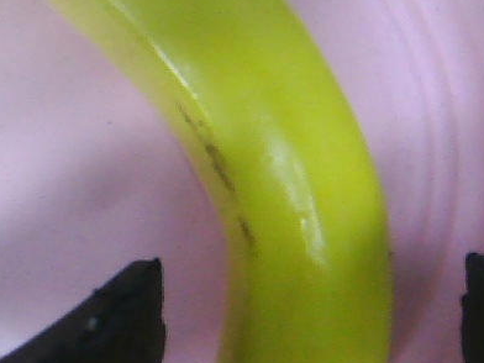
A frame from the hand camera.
In the photo, the shallow round pale-pink plate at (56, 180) is found to the left of the gripper.
The remaining forward travel before the fingers are even with the shallow round pale-pink plate is four centimetres.
Per the wrist feed, pointing the jaws at the shallow round pale-pink plate needs a move up.
